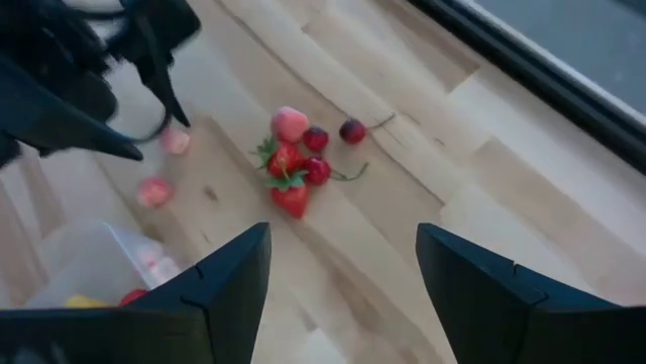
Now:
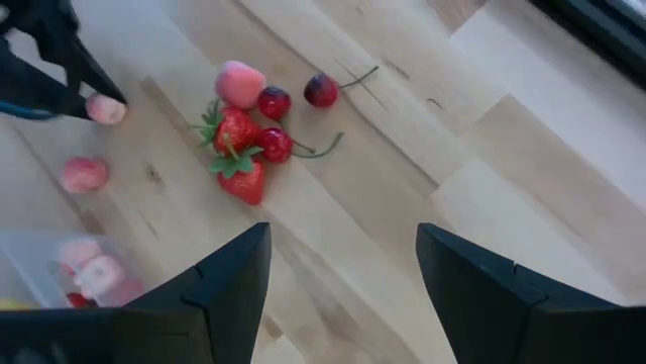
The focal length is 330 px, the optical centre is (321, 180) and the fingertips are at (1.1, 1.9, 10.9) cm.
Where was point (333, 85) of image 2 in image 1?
[362, 126]
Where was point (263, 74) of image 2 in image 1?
[307, 117]
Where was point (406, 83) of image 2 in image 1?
[417, 127]
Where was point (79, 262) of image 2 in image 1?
[147, 262]
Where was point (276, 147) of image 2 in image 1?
[318, 171]
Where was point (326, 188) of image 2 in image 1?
[355, 205]
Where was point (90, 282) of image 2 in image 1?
[153, 279]
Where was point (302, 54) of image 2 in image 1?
[336, 104]
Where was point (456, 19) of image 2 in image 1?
[452, 83]
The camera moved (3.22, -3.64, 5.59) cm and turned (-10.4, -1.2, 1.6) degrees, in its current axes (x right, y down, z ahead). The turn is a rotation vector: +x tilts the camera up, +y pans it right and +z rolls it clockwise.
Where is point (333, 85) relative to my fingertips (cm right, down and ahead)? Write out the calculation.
Match in image 1: (362, 126)
Lens distortion: small
Corrected for the turn = (362, 126) rotated by (10.4, 1.2, -1.6) degrees = (369, 60)
Parallax in x = 369 - 333 = 36 px
Pixels from centre = 369 - 321 = 48 px
Depth = (focal length × move right - pixels from centre × move ahead) / parallax = (330 × 3.22 - 48 × 5.59) / 36 = (1062.6 - 268.32) / 36 = 794.28 / 36 = 22.1 cm
Right of the camera = (x - centre x) × depth / focal length = (333 - 321) × 22.1 / 330 = 0.8 cm
Down from the camera = (y - centre y) × depth / focal length = (85 - 180) × 22.1 / 330 = -6.4 cm
Offset = (right, down, depth) - fingertips = (0.8, -6.4, 22.1) - (1.1, 1.9, 10.9) = (-0.3, -8.3, 11.2) cm
Between the fingers? no
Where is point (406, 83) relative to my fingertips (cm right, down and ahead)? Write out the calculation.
Match in image 1: (417, 127)
Lens distortion: small
Corrected for the turn = (417, 127) rotated by (10.4, 1.2, -1.6) degrees = (427, 59)
Parallax in y = 59 - 83 = -24 px
Pixels from centre = 59 - 180 = -121 px
Depth = (focal length × move down - pixels from centre × move ahead) / parallax = (330 × (-3.64) - (-121) × 5.59) / (-24) = (-1201.2 - (-676.39)) / (-24) = -524.81 / (-24) = 21.9 cm
Right of the camera = (x - centre x) × depth / focal length = (406 - 321) × 21.9 / 330 = 5.6 cm
Down from the camera = (y - centre y) × depth / focal length = (83 - 180) × 21.9 / 330 = -6.4 cm
Offset = (right, down, depth) - fingertips = (5.6, -6.4, 21.9) - (1.1, 1.9, 10.9) = (4.5, -8.3, 11.0) cm
Between the fingers? no
